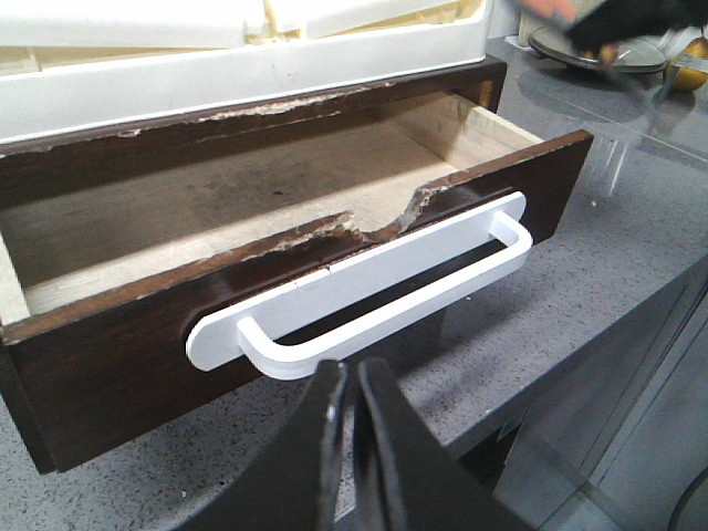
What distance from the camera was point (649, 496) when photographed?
907 mm

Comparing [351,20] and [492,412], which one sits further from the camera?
[492,412]

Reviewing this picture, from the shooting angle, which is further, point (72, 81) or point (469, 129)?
point (469, 129)

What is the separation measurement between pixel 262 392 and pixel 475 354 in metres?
0.17

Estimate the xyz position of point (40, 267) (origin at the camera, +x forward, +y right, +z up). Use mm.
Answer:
(293, -167, -13)

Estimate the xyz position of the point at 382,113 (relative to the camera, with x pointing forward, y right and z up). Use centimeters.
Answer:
(47.6, 2.4, 11.4)

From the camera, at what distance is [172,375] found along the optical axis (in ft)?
0.73

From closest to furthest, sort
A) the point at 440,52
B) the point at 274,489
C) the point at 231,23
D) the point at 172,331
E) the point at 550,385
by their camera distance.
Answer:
the point at 274,489, the point at 172,331, the point at 231,23, the point at 440,52, the point at 550,385

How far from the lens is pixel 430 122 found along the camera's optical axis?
1.422 ft

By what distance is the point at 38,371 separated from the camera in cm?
18.2

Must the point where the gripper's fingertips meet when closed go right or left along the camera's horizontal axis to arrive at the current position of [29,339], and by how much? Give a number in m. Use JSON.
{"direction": "left", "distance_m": 0.102}

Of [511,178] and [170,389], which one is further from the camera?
[511,178]

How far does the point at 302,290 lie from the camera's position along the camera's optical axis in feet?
0.77

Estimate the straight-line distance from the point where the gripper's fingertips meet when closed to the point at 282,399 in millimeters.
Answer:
284

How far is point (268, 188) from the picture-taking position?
0.38m

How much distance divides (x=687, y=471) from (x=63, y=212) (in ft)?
3.08

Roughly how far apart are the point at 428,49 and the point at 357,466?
11.50 inches

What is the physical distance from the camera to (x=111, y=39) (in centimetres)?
23.5

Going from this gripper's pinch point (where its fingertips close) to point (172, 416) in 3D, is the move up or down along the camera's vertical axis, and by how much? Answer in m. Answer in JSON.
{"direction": "down", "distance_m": 0.042}

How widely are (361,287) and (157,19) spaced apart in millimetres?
151

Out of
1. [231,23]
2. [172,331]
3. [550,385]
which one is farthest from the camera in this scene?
[550,385]

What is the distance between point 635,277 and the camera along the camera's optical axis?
1.768 feet

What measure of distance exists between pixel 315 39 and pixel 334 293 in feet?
0.46

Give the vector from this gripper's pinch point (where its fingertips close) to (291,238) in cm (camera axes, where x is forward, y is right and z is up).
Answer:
(11.0, -2.6, 3.5)

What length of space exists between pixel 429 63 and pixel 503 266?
0.482 ft

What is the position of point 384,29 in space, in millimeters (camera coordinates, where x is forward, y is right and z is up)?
(320, 17, 125)

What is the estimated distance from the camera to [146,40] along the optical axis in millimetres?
244
